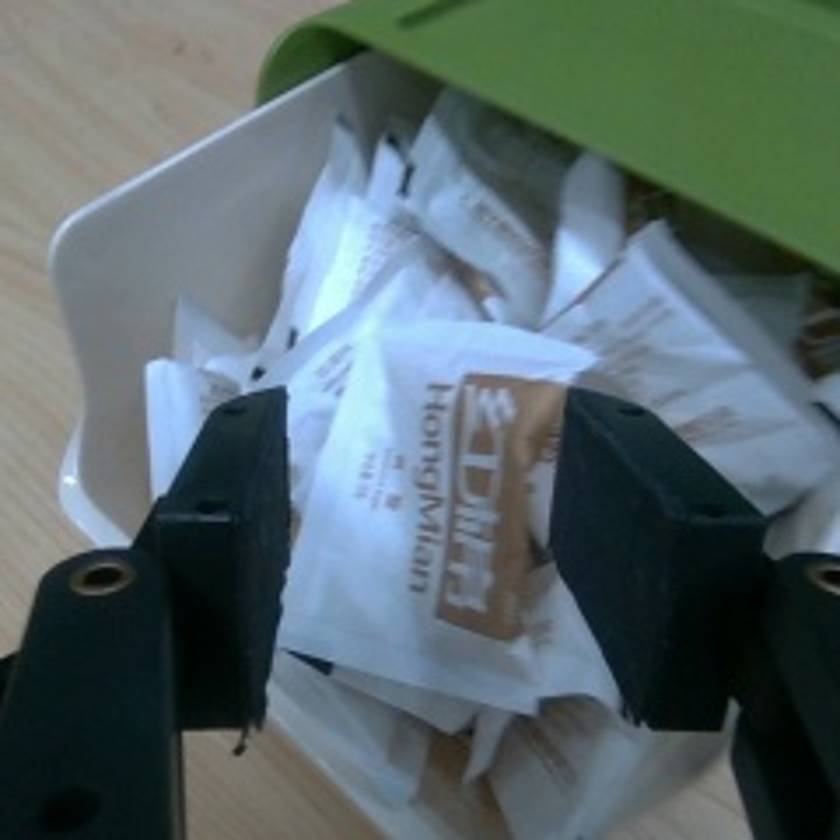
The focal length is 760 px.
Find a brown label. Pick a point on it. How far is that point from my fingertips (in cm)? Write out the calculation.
Where the fingertips would meet: pixel (408, 463), depth ≈ 11.2 cm
Brown label: pixel (505, 411), depth ≈ 12.9 cm
Forward = object depth − fingertip depth = 12.9 − 11.2 = 1.7 cm
Right of the fingertips ≈ 1.8 cm
Down from the fingertips ≈ -0.8 cm
Total distance = √(forward² + right² + down²) = √(1.7² + 1.8² + (-0.8)²) = 2.6 cm
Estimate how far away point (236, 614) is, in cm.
7.3
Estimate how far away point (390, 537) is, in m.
0.14
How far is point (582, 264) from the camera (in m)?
0.15
